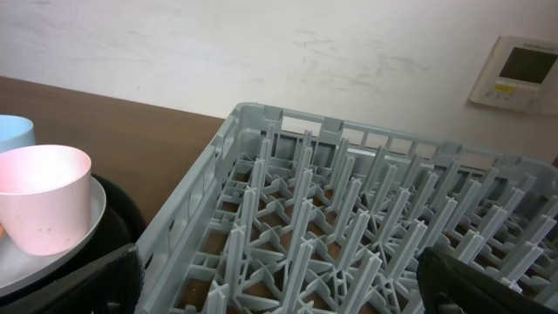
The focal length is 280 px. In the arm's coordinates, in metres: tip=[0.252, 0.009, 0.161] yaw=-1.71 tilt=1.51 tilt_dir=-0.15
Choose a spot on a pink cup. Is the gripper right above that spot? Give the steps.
Pink cup: pixel (45, 170)
Spot straight below the gripper: below the image
Error right in the image ≈ -0.216 m
Error up in the image ≈ 0.169 m
Image right, in the arm's axes = (cos(yaw), sin(yaw)) = (cos(-1.71), sin(-1.71)) = (-0.139, -0.990)
Image up, in the arm's axes = (-sin(yaw), cos(yaw)) = (0.990, -0.139)
Move = error right × image right + error up × image up = -0.216 × (-0.139, -0.990) + 0.169 × (0.990, -0.139) = (0.197, 0.190) m
Target = tip + move = (0.252, 0.009) + (0.197, 0.190) = (0.449, 0.199) m
Distance to move = √(0.197² + 0.190²) = 0.274 m
Lined up (within 0.02 m)? 0.274 ≥ 0.02, so no
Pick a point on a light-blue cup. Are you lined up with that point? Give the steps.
Light-blue cup: pixel (16, 126)
Spot straight below the gripper: below the image
Error right in the image ≈ -0.266 m
Error up in the image ≈ 0.205 m
Image right, in the arm's axes = (cos(yaw), sin(yaw)) = (cos(-1.71), sin(-1.71)) = (-0.139, -0.990)
Image up, in the arm's axes = (-sin(yaw), cos(yaw)) = (0.990, -0.139)
Move = error right × image right + error up × image up = -0.266 × (-0.139, -0.990) + 0.205 × (0.990, -0.139) = (0.240, 0.235) m
Target = tip + move = (0.252, 0.009) + (0.240, 0.235) = (0.492, 0.244) m
Distance to move = √(0.240² + 0.235²) = 0.336 m
Lined up (within 0.02 m)? 0.336 ≥ 0.02, so no
